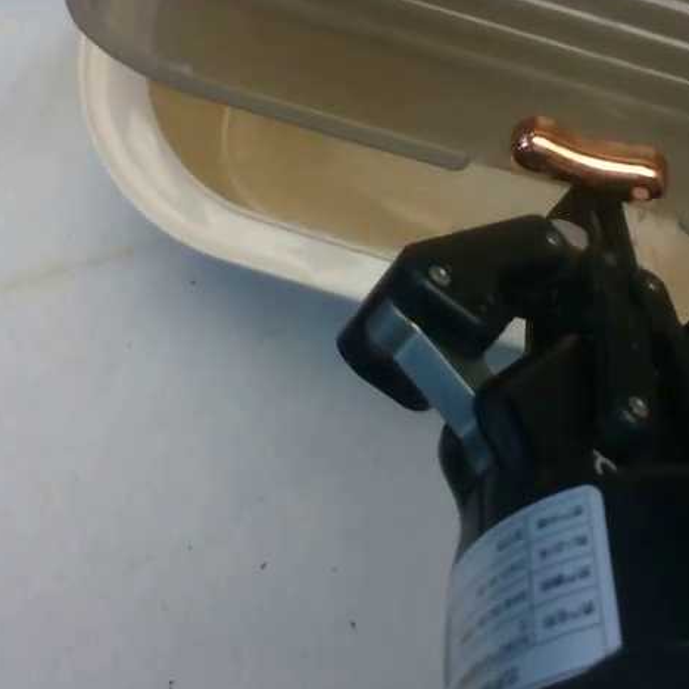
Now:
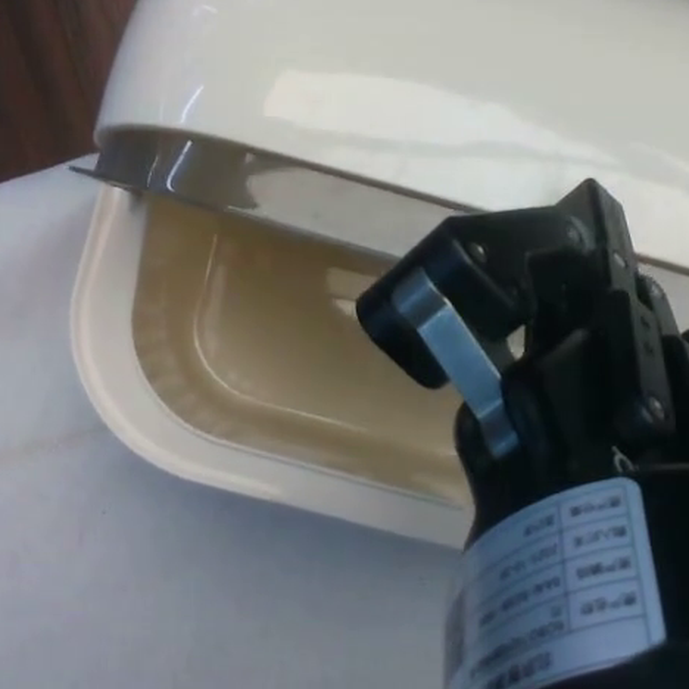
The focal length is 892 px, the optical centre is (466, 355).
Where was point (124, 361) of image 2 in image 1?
[138, 119]
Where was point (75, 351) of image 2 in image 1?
[83, 105]
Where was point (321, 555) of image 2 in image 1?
[363, 398]
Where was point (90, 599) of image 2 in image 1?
[117, 437]
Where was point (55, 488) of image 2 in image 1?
[79, 316]
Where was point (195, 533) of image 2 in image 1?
[228, 369]
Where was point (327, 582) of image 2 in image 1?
[370, 426]
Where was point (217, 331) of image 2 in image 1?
[249, 146]
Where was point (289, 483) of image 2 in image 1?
[323, 265]
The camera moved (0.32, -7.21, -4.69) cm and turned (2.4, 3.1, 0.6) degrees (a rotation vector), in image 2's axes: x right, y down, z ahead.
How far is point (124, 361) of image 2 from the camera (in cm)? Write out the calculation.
Match in image 1: (138, 119)
Lens distortion: small
Corrected for the turn = (138, 119) rotated by (-2.4, -3.1, -0.6) degrees = (83, 158)
Parallax in y = 158 - 361 = -203 px
Pixels from centre = 158 - 355 = -197 px
Depth = (focal length · move down - pixels from centre · move ahead) / parallax = (892 · (-7.21) - (-197) · (-4.69)) / (-203) = (-6431.32 - 923.93) / (-203) = -7355.25 / (-203) = 36.2 cm
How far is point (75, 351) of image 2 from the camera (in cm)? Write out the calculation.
Match in image 1: (83, 105)
Lens distortion: small
Corrected for the turn = (83, 105) rotated by (-2.4, -3.1, -0.6) degrees = (27, 143)
Parallax in y = 143 - 351 = -208 px
Pixels from centre = 143 - 355 = -212 px
Depth = (focal length · move down - pixels from centre · move ahead) / parallax = (892 · (-7.21) - (-212) · (-4.69)) / (-208) = (-6431.32 - 994.28) / (-208) = -7425.6 / (-208) = 35.7 cm
